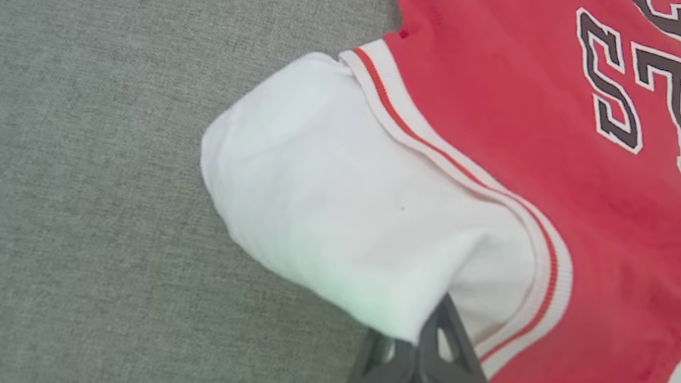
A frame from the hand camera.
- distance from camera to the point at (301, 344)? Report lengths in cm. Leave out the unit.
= 15.0
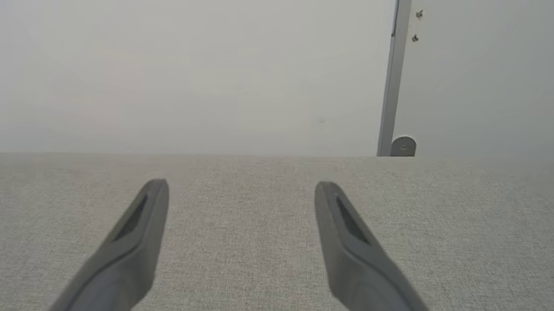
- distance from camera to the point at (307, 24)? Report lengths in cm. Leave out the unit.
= 55.9
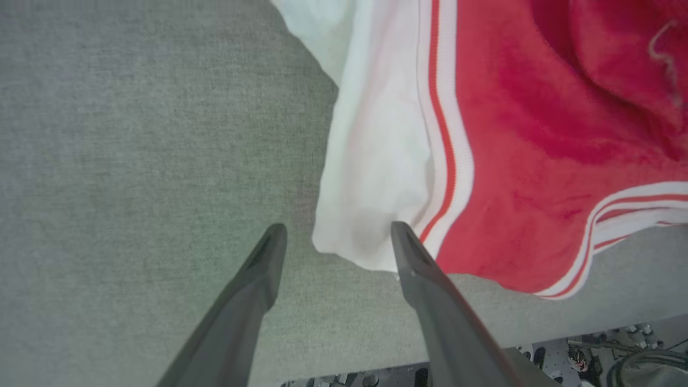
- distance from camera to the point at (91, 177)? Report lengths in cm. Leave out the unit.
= 10.1
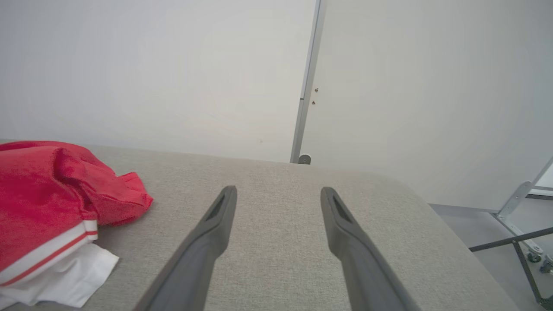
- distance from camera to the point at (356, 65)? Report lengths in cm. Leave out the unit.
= 59.5
